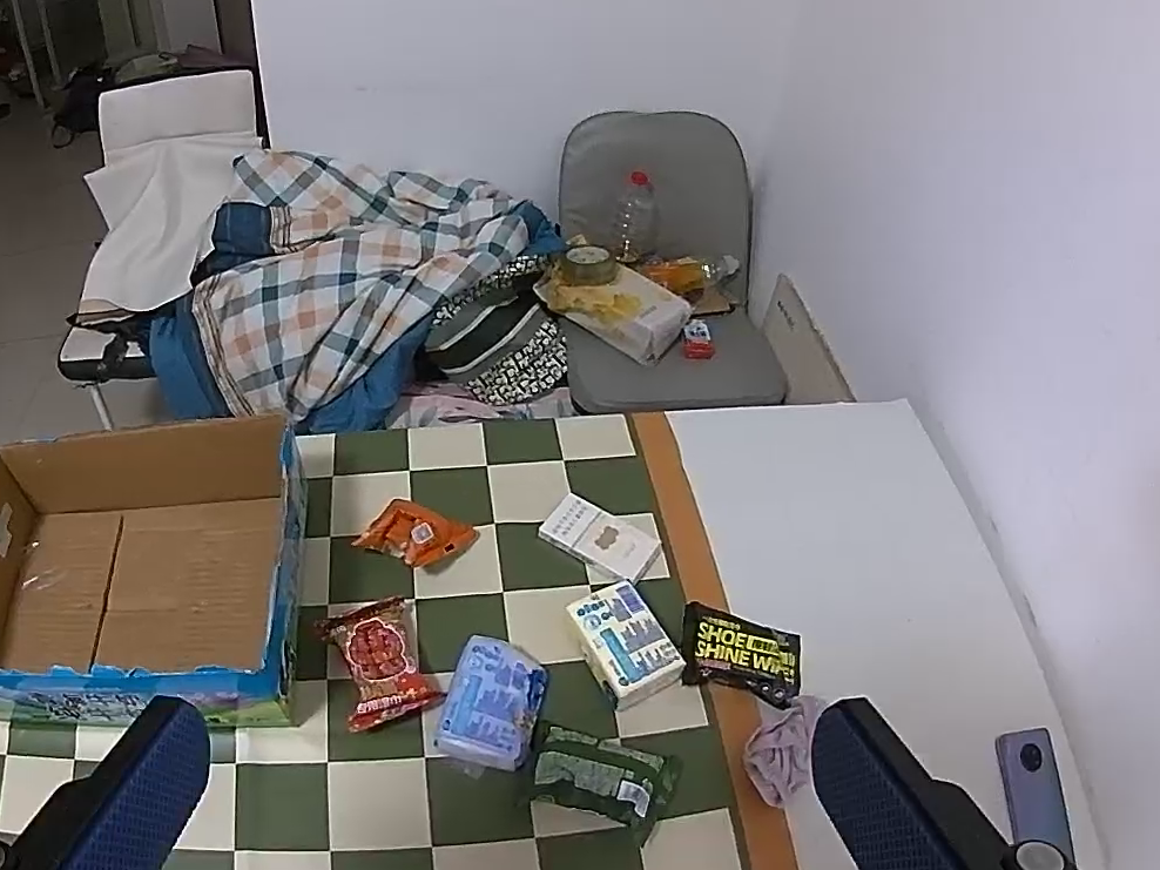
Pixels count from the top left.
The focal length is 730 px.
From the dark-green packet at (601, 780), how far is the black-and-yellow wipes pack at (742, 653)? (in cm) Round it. 19
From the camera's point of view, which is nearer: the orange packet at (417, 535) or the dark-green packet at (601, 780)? dark-green packet
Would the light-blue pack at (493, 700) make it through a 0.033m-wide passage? No.
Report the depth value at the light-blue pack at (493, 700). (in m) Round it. 0.55
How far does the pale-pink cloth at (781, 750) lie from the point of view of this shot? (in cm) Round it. 57
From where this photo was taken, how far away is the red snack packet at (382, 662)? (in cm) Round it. 59
